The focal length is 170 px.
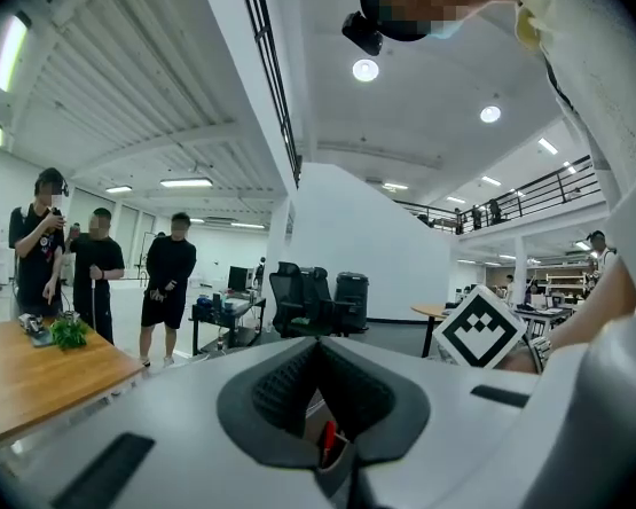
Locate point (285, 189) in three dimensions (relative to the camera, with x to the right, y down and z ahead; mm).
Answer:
(-517, -1047, 2666)

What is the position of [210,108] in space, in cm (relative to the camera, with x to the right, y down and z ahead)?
(-115.1, -156.9, 134.1)

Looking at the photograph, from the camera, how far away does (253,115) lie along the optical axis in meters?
1.24

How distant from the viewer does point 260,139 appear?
61.78 inches

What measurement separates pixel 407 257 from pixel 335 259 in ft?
5.80

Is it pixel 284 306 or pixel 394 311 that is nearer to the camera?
pixel 284 306

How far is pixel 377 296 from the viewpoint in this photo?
3.75 meters

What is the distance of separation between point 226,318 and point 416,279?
4.01 metres

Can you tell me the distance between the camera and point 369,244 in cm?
383.9

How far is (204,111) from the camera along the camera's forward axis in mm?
1378

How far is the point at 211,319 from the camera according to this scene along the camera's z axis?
158.7cm

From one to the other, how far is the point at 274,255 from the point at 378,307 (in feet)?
8.45

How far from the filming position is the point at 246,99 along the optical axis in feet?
3.50

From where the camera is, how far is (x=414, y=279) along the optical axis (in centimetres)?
383.7

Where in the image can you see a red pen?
(328,436)

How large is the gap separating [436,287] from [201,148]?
545.2 centimetres
